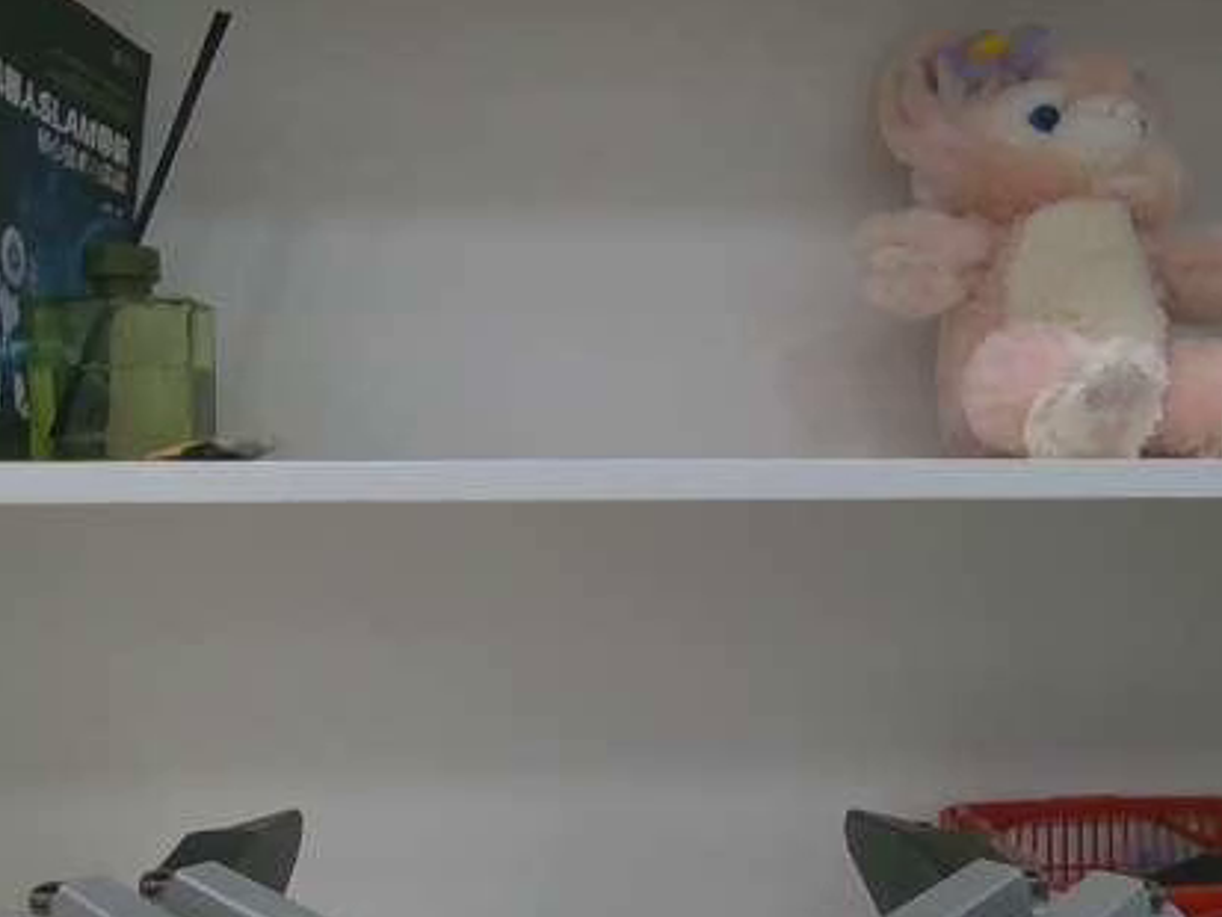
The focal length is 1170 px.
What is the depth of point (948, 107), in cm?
70.1
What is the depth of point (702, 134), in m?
0.76
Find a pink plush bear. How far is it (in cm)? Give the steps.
Position in the image: (1048, 255)
Opposite edges: (939, 395), (1179, 208)
Span in the image = √((1179 - 939)² + (395 - 208)²) = 304 px
Real span ≈ 18.9 cm
Distance from the camera = focal length · real span / span in the image = 1170 · 18.9 / 304 = 72.7 cm
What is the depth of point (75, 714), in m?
0.76
